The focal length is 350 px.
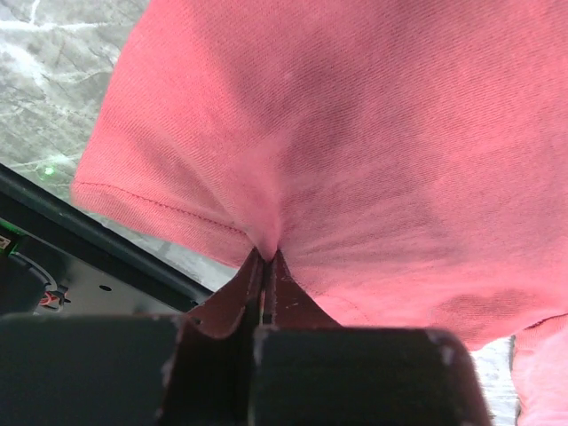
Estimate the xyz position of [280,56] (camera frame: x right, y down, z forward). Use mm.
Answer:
(-1, -37, 81)

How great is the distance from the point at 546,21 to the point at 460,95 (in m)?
0.02

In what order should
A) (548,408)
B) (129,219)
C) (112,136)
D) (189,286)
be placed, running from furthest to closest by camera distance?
1. (548,408)
2. (189,286)
3. (129,219)
4. (112,136)

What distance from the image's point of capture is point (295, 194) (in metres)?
0.12

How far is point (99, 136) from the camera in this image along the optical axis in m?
0.10

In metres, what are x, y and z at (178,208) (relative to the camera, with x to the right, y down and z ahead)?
(-0.038, -0.003, 0.128)

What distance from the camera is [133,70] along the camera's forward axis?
0.282ft

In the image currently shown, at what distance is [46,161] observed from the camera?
0.391 feet

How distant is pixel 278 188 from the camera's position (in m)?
0.12

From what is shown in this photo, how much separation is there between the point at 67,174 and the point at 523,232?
16.4 centimetres

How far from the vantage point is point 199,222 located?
0.436 feet

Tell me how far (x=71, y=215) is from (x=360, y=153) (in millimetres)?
118

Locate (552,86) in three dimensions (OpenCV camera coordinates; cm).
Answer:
(6.5, -3.1, 8.2)

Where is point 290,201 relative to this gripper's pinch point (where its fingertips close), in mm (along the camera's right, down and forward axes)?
(9, -22, -28)

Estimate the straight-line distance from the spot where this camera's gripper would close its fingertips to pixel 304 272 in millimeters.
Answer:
17

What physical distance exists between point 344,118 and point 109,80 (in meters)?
0.06

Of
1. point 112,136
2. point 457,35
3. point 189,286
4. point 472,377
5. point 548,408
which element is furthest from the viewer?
point 548,408

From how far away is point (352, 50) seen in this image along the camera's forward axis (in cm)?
8.0

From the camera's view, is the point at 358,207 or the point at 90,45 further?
the point at 358,207

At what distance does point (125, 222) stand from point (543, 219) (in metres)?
0.15

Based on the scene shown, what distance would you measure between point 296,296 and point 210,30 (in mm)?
67

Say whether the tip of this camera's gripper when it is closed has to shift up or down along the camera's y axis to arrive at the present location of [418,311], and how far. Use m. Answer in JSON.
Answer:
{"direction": "down", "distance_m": 0.031}

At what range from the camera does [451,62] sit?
8.0 cm

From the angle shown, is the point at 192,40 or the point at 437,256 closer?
the point at 192,40

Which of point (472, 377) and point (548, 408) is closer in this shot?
point (472, 377)

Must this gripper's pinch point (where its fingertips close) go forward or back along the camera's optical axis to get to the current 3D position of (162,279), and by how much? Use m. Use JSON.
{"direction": "forward", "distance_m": 0.031}

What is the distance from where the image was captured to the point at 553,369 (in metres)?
0.23
